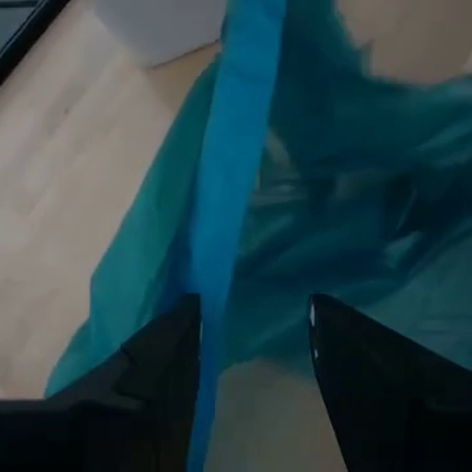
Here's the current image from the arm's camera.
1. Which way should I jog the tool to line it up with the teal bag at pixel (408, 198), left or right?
right
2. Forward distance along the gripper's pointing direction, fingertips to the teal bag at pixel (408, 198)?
9.3 centimetres
